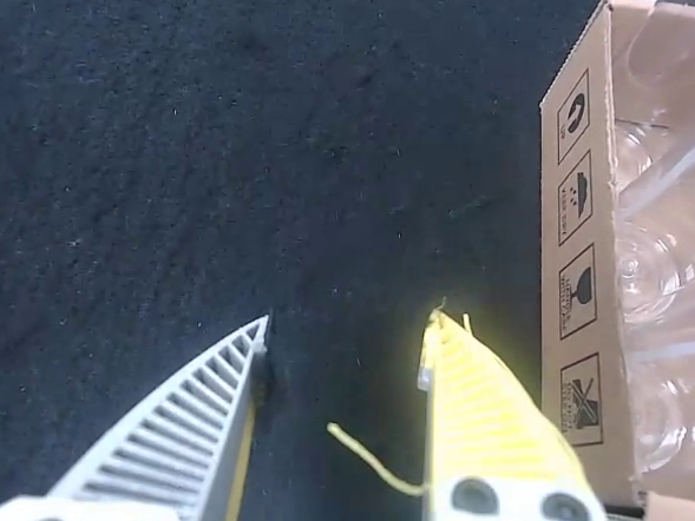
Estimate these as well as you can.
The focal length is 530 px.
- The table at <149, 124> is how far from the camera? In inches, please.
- 9.2 in
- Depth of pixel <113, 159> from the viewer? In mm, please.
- 225 mm
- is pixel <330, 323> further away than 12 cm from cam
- yes
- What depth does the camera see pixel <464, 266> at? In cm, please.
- 20.1 cm
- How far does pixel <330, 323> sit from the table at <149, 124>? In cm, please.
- 12.3 cm
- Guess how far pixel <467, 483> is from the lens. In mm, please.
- 81 mm
